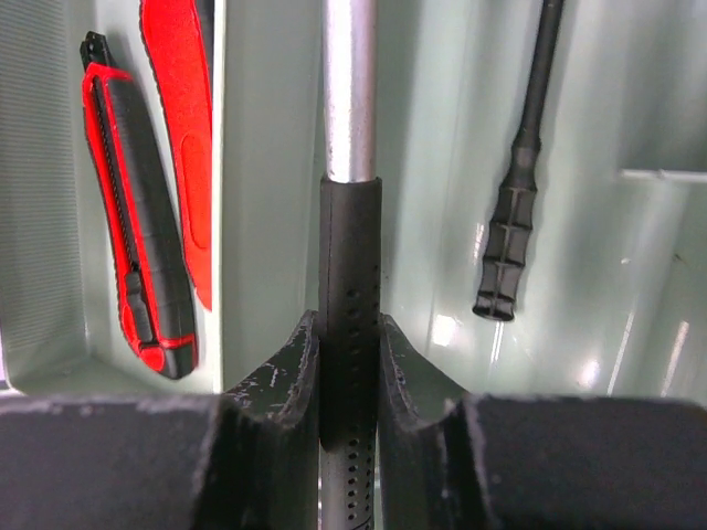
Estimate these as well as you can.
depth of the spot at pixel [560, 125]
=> approx. 0.223 meters
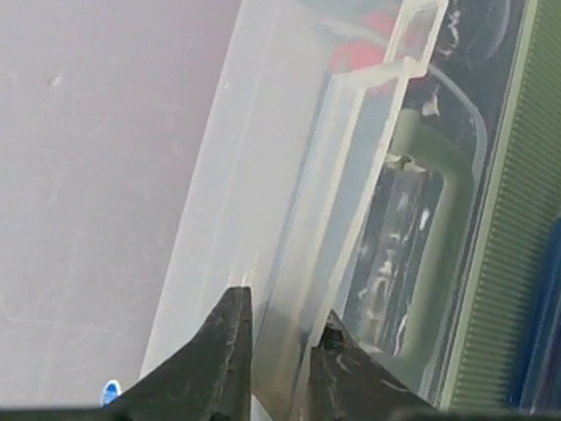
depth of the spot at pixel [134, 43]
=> approx. 0.565 meters
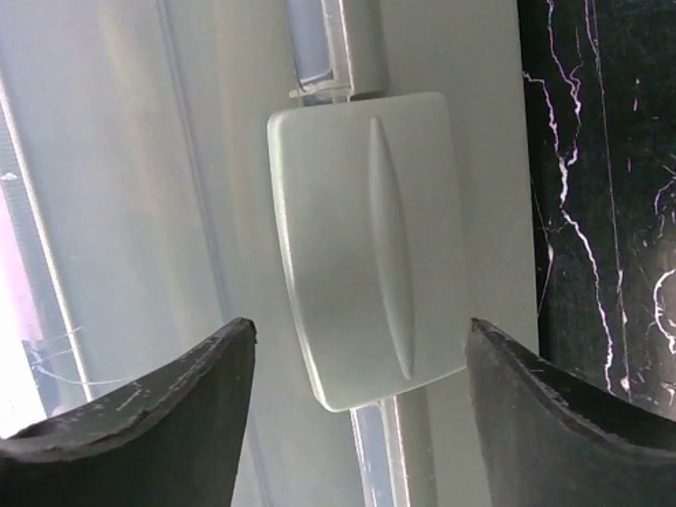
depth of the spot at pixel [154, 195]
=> approx. 0.159 meters
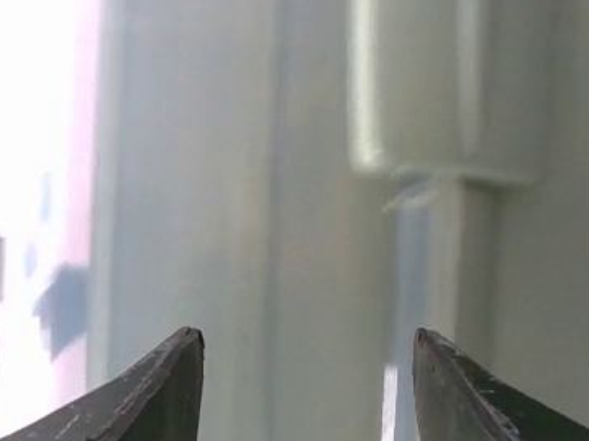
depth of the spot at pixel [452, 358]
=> approx. 0.118 meters
